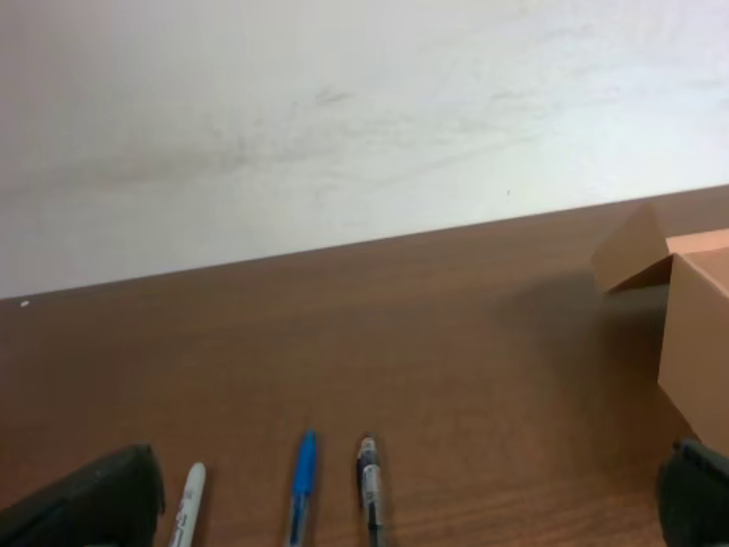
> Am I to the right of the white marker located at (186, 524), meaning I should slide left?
yes
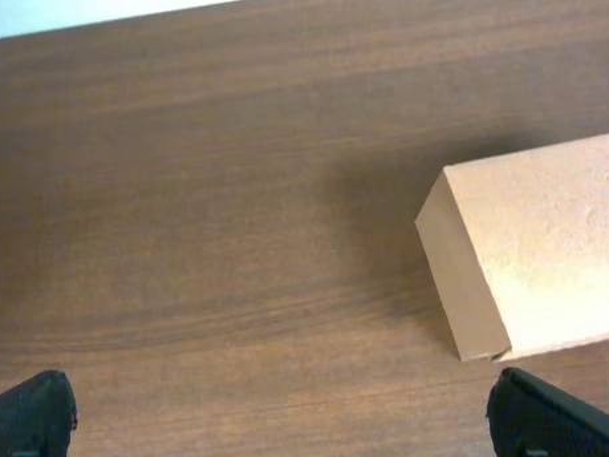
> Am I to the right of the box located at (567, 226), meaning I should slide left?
no
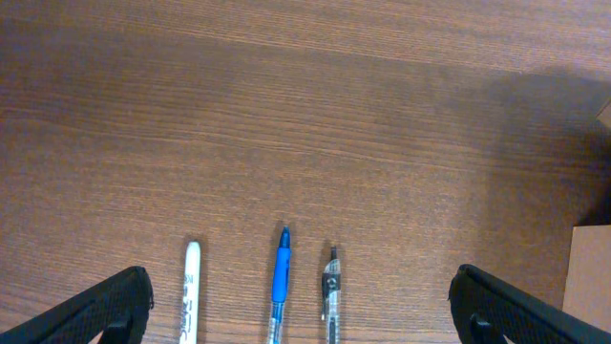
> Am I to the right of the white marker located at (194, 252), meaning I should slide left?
yes
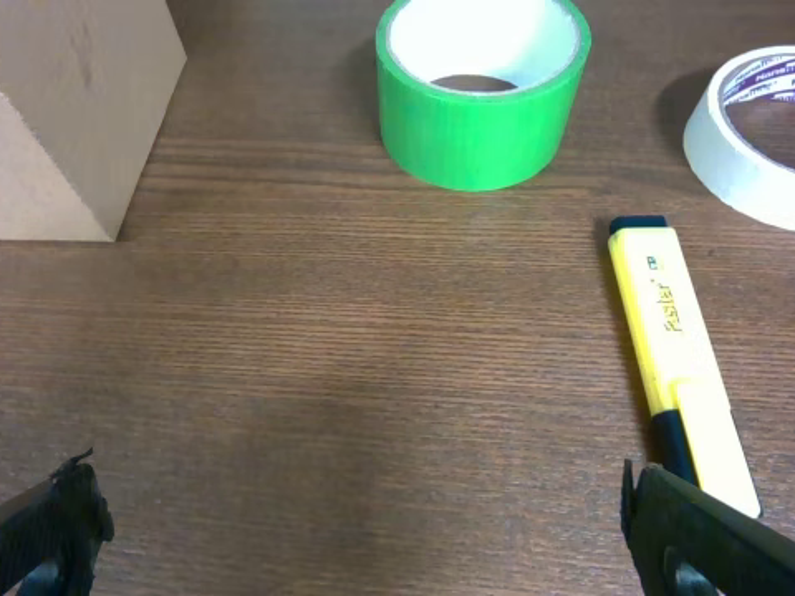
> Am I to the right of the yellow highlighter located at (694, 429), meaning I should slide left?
no
